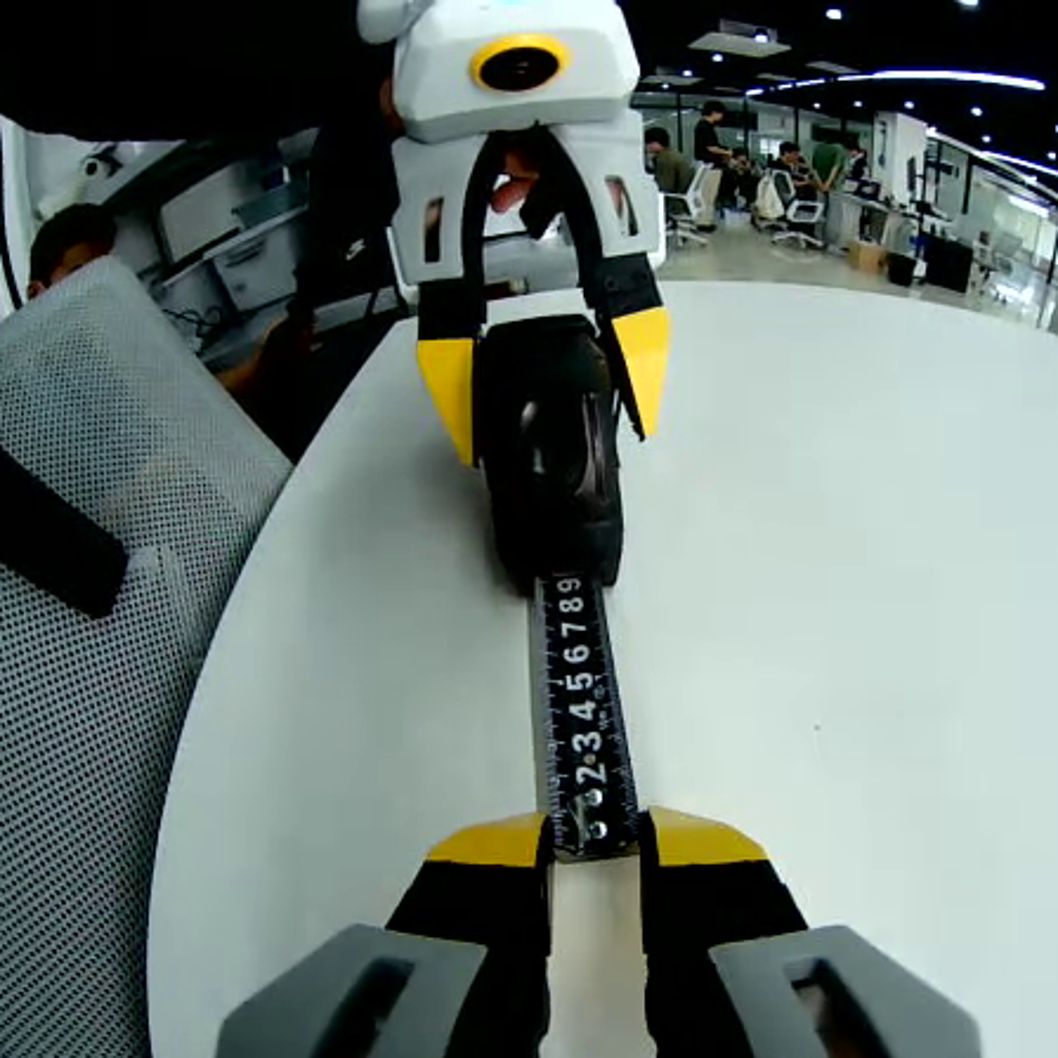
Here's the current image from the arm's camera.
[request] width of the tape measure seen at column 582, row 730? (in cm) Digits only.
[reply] 2.4
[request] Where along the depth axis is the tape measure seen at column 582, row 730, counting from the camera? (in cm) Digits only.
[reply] 13.7
